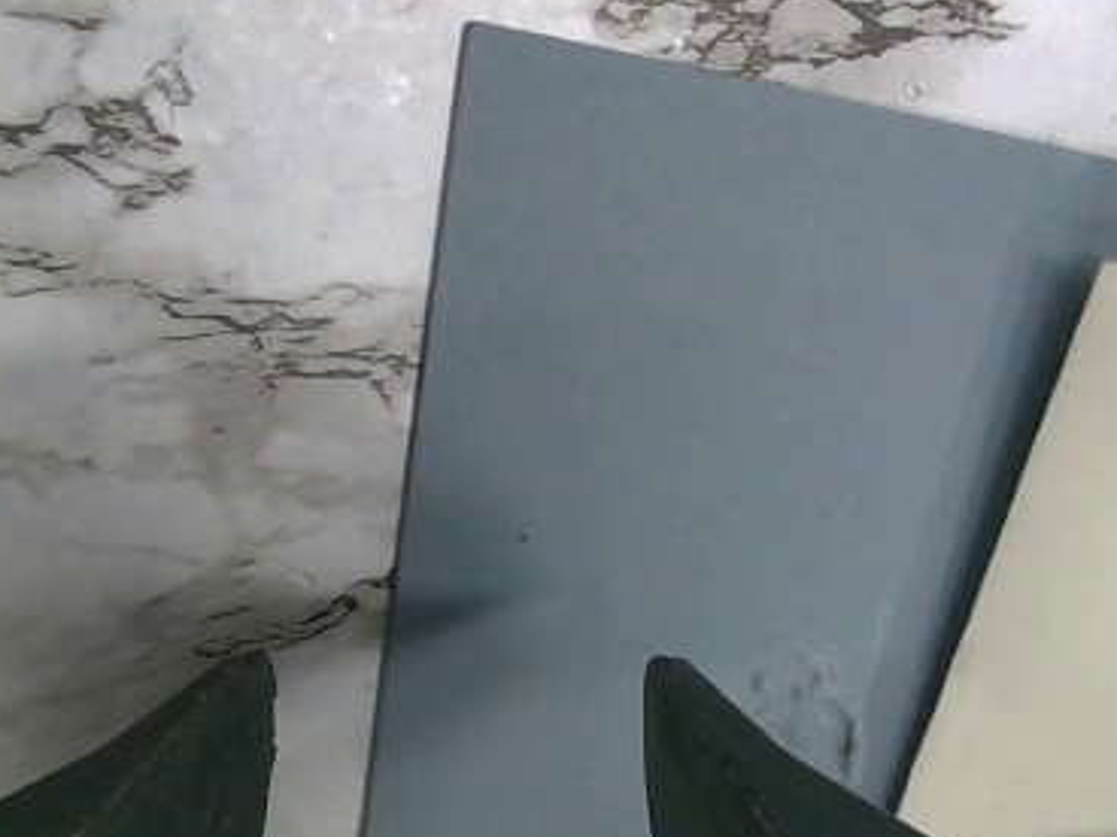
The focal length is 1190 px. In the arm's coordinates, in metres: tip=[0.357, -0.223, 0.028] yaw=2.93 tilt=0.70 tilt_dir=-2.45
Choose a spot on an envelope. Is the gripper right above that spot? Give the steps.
Envelope: pixel (742, 401)
Where the gripper would land: (408, 640)
Offset right in the picture ~ 0.052 m
Offset up in the picture ~ 0.028 m
Picture right, in the arm's axes = (cos(yaw), sin(yaw)) = (cos(2.93), sin(2.93)) = (-0.978, 0.210)
Picture up, in the arm's axes = (-sin(yaw), cos(yaw)) = (-0.210, -0.978)
Move = offset right * picture right + offset up * picture up = 0.052 * (-0.978, 0.210) + 0.028 * (-0.210, -0.978) = (-0.057, -0.016) m
Target = tip + move = (0.357, -0.223) + (-0.057, -0.016) = (0.300, -0.239) m
Length of the move = sqrt((-0.057)**2 + (-0.016)**2) = 0.059 m
Lined up (within 0.02 m)? 0.059 >= 0.02, so no
